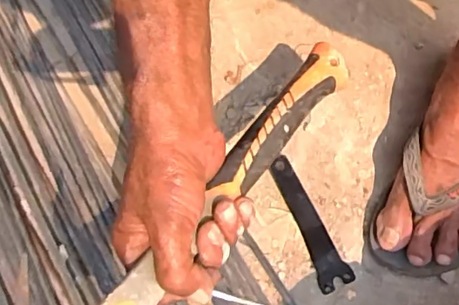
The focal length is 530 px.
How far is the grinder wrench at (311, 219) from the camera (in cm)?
50.4
